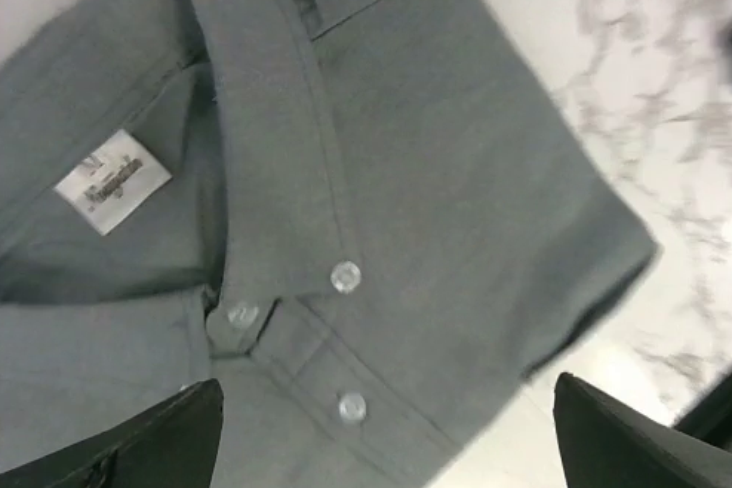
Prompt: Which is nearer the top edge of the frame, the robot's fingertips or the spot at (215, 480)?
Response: the robot's fingertips

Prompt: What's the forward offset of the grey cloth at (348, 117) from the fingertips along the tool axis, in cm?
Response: 11.2

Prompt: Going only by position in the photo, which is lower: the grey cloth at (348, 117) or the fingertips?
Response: the fingertips

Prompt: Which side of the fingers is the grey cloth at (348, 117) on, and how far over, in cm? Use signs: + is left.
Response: 1.4

